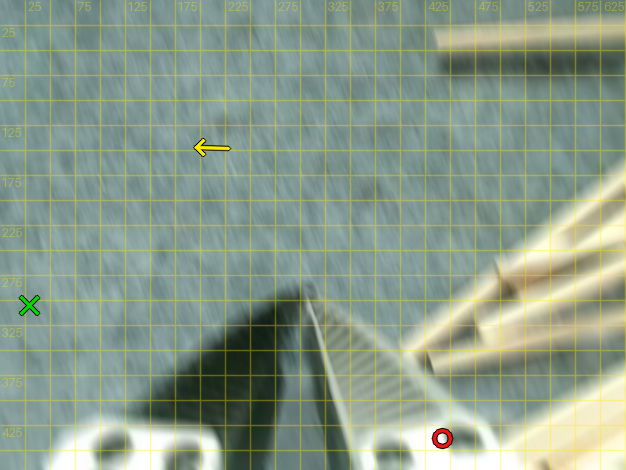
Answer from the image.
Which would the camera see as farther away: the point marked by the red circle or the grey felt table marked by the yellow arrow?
The grey felt table marked by the yellow arrow.
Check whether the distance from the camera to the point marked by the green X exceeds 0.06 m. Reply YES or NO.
YES.
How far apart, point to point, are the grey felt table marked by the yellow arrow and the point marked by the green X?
0.073 m.
